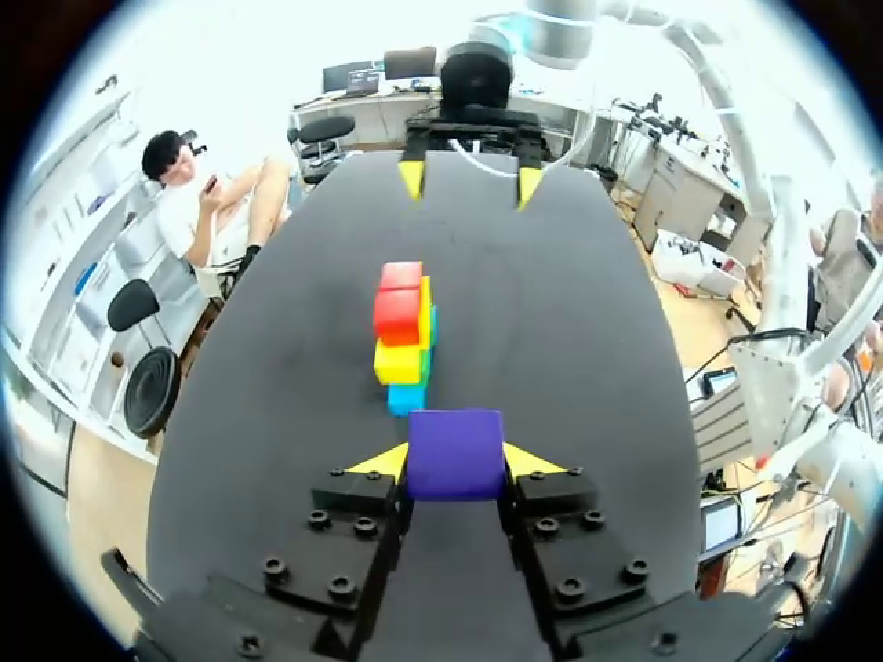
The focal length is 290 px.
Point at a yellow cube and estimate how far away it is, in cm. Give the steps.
Location: (396, 364)
Endpoints: (374, 361), (419, 364)
Span in pixels = √((419 − 374)² + (364 − 361)²) = 45 px
Actual span ≈ 3.4 cm
Depth = focal length × actual span ÷ span in pixels = 290 × 3.4 ÷ 45 = 21.9 cm
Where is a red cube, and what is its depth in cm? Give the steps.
Location: (396, 306)
Endpoints: (396, 290), (396, 345)
Span in pixels = 345 − 290 = 55 px
Actual span ≈ 4.0 cm
Depth = focal length × actual span ÷ span in pixels = 290 × 4.0 ÷ 55 = 21.1 cm
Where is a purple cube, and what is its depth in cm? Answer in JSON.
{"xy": [455, 447], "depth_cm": 9.1}
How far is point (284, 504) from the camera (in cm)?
21.5
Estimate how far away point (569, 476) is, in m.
0.074
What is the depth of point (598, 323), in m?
0.348
